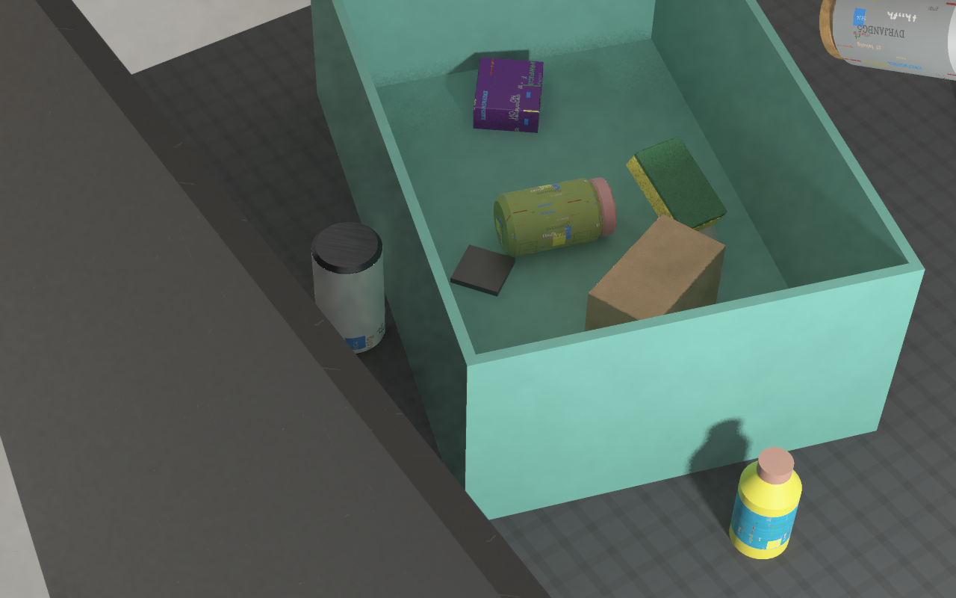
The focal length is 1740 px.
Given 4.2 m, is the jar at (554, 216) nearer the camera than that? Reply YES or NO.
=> YES
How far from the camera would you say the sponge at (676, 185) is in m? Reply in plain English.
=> The depth of the sponge at (676, 185) is 1.71 m.
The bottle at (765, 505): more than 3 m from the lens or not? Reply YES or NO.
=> NO
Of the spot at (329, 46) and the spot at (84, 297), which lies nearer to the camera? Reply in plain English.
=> Measured from the camera, the closer of the spot at (329, 46) and the spot at (84, 297) is the spot at (84, 297).
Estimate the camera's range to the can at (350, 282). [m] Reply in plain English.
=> Measured from the camera, the can at (350, 282) is 1.60 m away.
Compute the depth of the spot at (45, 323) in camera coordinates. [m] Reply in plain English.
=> The z-distance from the camera to the spot at (45, 323) is 1.59 m.
